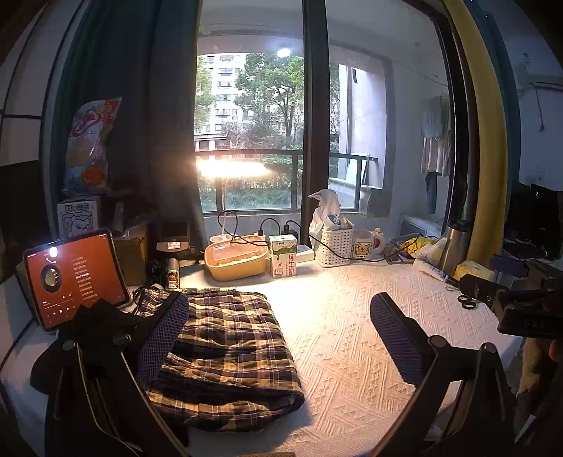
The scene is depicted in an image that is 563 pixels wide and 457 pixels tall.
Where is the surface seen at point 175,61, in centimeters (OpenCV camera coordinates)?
(-26.9, -44.0, 37.7)

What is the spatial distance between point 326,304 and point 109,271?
1.592ft

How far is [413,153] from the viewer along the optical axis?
185.8 centimetres

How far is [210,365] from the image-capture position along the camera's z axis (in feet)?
0.84

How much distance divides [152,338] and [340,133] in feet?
10.04

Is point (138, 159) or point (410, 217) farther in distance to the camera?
point (410, 217)

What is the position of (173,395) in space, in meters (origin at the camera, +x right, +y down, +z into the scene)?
(-0.139, 0.214, 0.198)

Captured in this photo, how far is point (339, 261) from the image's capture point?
0.62 m

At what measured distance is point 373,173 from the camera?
228.7 centimetres

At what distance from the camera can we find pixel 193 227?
0.56 m

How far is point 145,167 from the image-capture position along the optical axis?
1.611 ft

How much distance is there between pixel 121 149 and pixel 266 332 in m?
0.60

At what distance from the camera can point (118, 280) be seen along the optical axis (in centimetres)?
36.7

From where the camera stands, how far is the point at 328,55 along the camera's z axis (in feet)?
1.77

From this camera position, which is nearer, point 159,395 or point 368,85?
point 159,395

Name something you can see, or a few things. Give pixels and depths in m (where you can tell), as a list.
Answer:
- white textured tablecloth (352, 334): 0.359 m
- lit tablet (76, 278)
- yellow container (236, 260): 0.525 m
- plaid pants (229, 348): 0.289 m

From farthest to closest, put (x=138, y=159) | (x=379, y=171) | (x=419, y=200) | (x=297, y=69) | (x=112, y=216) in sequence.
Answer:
1. (x=379, y=171)
2. (x=419, y=200)
3. (x=297, y=69)
4. (x=138, y=159)
5. (x=112, y=216)

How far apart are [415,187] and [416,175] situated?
130mm
